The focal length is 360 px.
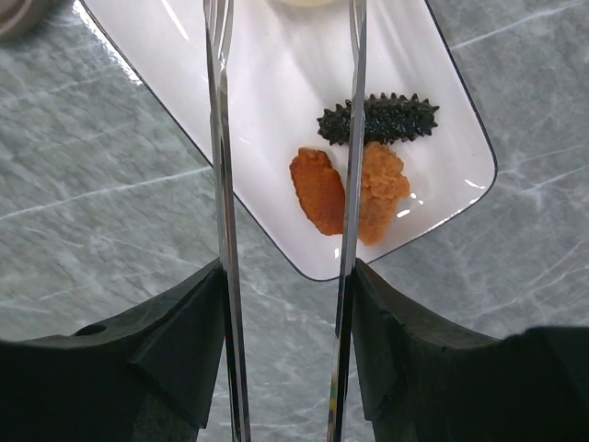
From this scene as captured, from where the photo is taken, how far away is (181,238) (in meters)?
0.287

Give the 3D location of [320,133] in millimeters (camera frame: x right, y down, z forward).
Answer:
(13, -56, 238)

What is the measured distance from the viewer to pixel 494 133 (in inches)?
10.00

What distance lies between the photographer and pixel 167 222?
28.1 cm

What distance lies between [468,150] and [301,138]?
109mm

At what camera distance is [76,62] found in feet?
0.756

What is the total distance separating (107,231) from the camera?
283mm

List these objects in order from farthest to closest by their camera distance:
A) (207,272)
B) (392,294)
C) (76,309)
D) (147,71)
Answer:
(76,309), (147,71), (207,272), (392,294)

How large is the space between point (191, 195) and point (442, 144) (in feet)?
0.590

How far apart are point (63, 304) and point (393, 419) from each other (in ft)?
1.082

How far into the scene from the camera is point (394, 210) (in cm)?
23.6

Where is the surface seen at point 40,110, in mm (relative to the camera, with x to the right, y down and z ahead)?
(-177, -74, 243)

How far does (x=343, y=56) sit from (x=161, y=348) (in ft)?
0.654

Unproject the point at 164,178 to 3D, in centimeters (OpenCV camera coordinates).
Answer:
(-10.1, -3.0, 26.5)

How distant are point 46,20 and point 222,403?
355mm

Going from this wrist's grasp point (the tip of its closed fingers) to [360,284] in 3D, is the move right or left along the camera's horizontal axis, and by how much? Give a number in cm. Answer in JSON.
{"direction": "right", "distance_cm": 2.4}

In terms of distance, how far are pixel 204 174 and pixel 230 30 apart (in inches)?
3.86

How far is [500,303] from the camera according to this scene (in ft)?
1.050

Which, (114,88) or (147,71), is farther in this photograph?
(114,88)

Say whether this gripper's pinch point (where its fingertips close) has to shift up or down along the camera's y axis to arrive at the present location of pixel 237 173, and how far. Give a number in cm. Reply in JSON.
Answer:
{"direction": "up", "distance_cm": 4.9}

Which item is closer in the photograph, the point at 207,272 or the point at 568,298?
the point at 207,272

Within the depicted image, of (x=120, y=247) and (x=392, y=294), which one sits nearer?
(x=392, y=294)

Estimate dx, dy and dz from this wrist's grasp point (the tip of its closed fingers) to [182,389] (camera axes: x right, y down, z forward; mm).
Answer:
(-24, 24, -60)

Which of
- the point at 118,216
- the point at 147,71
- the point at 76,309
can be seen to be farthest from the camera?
the point at 76,309

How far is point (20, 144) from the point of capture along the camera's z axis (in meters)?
0.253

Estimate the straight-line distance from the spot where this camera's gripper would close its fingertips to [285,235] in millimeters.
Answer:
110

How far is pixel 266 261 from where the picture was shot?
0.297 metres
